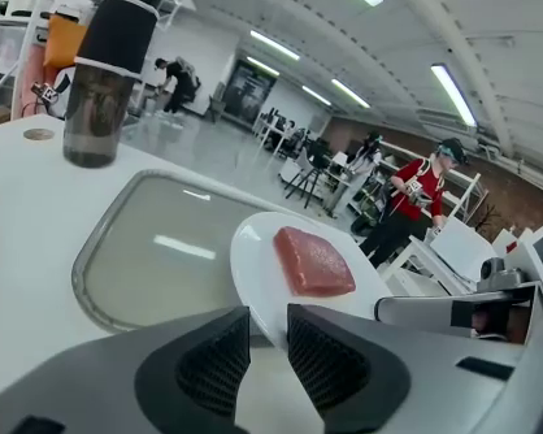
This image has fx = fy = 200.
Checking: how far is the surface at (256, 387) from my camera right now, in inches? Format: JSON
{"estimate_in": 4.8}
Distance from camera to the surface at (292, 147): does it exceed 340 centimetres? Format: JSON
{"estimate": true}
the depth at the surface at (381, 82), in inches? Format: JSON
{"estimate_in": 125.2}
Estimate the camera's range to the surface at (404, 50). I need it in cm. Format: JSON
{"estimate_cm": 193.8}
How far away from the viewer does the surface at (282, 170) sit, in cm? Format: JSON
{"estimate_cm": 359.8}
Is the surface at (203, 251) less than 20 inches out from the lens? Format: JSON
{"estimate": true}
